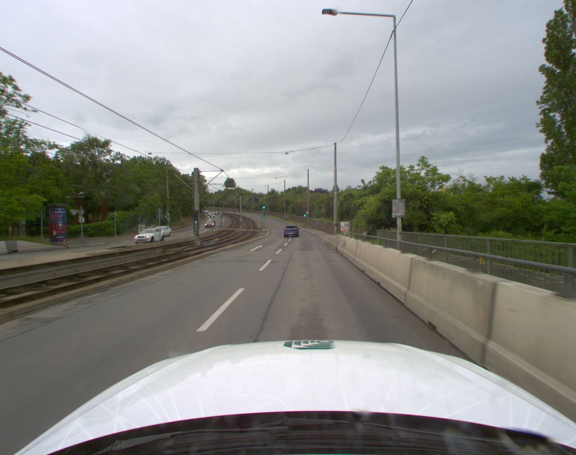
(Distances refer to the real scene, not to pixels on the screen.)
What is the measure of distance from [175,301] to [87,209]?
6406 cm

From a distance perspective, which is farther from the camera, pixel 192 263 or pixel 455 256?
pixel 192 263

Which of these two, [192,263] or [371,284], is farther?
[192,263]

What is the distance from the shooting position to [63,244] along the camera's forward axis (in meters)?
32.6

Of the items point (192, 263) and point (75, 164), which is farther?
point (75, 164)

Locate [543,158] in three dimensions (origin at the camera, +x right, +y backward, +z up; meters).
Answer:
(26.42, -30.37, 7.02)

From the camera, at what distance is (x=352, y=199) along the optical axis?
39.3 metres

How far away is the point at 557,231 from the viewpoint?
68.6 feet

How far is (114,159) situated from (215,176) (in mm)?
41856

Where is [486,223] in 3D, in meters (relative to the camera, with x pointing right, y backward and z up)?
(16.53, -24.78, 0.35)

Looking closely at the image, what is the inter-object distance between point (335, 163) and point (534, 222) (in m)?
20.9

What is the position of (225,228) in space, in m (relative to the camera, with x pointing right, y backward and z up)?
(-11.71, -59.45, -0.15)

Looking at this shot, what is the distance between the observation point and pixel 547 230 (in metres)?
21.0

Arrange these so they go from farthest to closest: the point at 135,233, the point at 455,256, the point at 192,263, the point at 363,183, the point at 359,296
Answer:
the point at 135,233 → the point at 363,183 → the point at 192,263 → the point at 455,256 → the point at 359,296

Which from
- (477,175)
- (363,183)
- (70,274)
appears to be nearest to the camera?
(70,274)

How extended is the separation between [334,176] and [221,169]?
15912 millimetres

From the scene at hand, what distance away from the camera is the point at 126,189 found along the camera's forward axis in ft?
233

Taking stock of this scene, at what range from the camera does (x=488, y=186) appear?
2895 centimetres

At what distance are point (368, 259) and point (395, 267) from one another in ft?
9.23

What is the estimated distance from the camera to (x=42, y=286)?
9.08m

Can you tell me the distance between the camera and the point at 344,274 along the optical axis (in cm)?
911

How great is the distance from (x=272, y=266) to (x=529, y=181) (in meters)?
29.3

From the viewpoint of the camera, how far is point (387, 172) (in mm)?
20873
